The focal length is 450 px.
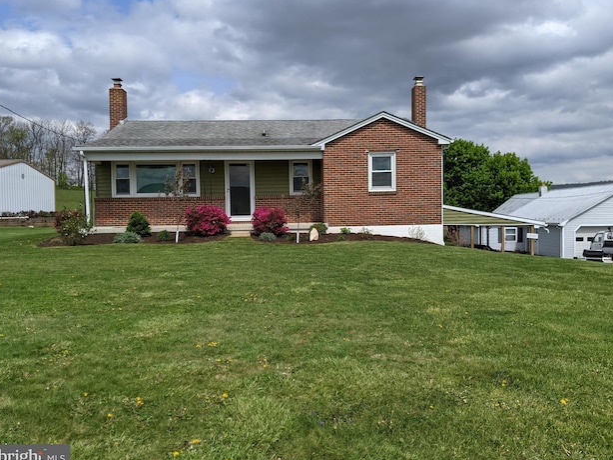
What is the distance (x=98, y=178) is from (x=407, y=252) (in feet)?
37.6

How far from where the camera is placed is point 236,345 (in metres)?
4.58

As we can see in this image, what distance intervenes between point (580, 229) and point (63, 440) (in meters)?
35.3

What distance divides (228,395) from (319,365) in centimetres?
93

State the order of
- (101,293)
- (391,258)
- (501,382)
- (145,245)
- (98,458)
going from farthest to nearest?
(145,245) > (391,258) > (101,293) > (501,382) > (98,458)

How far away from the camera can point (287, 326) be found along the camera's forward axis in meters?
5.26

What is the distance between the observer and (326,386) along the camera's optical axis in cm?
361

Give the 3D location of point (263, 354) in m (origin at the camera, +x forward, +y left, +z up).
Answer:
(4.33, 0.42, -1.20)

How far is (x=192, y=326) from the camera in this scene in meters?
5.28

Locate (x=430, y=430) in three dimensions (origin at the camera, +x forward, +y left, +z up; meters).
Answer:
(2.96, -0.82, -1.32)

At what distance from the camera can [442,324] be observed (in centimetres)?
541

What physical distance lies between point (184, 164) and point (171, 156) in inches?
36.4

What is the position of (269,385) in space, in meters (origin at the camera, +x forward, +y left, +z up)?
(3.64, 0.30, -1.26)

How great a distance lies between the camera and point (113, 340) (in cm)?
474

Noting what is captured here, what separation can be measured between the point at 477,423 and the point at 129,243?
41.2 feet

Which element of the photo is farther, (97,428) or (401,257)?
(401,257)

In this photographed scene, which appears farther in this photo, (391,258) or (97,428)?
(391,258)

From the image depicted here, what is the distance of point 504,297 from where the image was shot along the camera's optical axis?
23.0 ft

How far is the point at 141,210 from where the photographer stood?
1586 cm

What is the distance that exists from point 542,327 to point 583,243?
1213 inches

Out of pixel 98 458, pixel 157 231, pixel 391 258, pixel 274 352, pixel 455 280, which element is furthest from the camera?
pixel 157 231

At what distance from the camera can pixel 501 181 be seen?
4562 cm

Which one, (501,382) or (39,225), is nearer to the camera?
(501,382)
